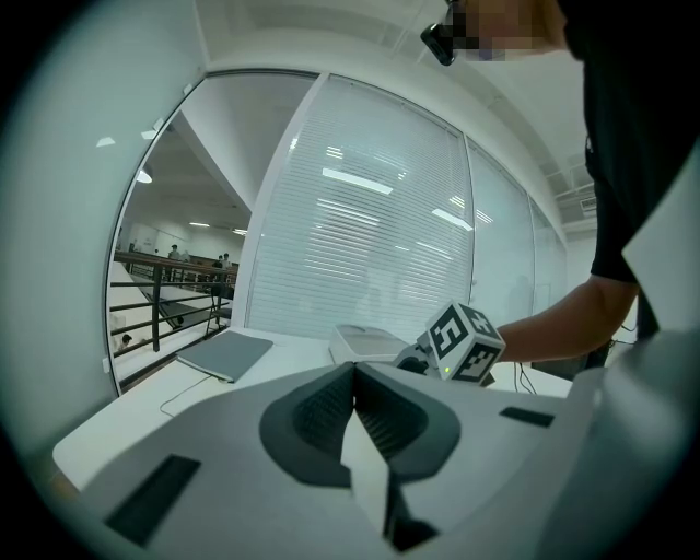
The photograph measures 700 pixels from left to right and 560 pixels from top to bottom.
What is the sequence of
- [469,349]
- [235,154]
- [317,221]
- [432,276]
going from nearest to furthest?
[469,349] → [317,221] → [432,276] → [235,154]

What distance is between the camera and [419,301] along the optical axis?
71.0cm

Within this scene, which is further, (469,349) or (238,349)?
(238,349)

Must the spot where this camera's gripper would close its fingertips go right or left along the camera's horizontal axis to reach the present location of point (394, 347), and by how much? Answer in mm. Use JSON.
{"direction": "right", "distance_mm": 105}

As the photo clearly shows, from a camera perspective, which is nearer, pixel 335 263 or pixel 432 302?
pixel 335 263

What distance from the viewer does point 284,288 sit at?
583 mm

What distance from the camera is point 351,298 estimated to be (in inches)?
25.19

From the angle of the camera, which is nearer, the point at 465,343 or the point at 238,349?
the point at 465,343

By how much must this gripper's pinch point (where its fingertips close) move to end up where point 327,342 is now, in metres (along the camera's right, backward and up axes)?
(-0.091, -0.469, -0.176)

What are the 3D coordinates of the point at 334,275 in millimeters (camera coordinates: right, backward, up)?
(-61, -624, 20)

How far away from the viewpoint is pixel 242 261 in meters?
0.537

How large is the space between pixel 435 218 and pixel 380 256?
37.6 cm

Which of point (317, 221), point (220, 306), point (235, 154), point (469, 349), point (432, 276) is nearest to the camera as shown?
point (469, 349)

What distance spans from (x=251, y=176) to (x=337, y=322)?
2.732m

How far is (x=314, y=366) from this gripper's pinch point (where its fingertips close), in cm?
33.1

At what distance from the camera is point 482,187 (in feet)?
2.845

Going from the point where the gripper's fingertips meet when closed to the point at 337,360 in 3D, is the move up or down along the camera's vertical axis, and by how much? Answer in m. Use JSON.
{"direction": "down", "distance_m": 0.157}

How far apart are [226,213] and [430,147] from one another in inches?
159.73

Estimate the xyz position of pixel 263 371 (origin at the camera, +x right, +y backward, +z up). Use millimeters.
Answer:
(-190, -309, -199)

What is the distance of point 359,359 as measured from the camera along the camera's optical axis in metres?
0.318

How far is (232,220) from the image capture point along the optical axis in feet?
10.194

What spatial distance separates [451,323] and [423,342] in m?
0.061

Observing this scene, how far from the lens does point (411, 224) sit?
2.311 feet

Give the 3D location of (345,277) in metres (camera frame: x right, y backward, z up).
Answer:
(-0.020, -0.634, 0.012)

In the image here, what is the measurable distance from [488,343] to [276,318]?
611mm

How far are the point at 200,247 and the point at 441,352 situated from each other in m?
4.663

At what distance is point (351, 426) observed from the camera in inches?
8.10
